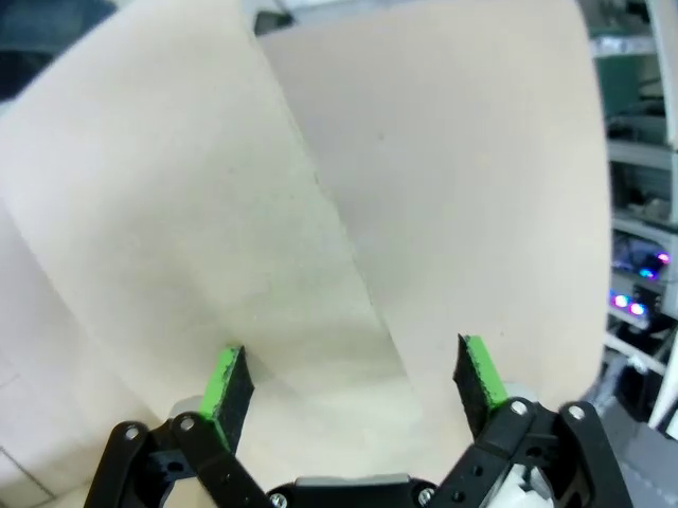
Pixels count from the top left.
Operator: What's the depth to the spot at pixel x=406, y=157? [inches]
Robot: 11.4 in from the camera.
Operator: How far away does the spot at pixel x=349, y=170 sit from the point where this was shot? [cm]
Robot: Approximately 27.8 cm.
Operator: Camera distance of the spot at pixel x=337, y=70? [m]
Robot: 0.251 m.
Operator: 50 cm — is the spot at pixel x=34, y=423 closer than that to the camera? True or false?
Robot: True
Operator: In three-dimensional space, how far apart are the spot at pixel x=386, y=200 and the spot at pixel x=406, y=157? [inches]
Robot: It's about 1.5 in.
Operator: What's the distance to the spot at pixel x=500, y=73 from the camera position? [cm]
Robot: Roughly 29.8 cm from the viewpoint.
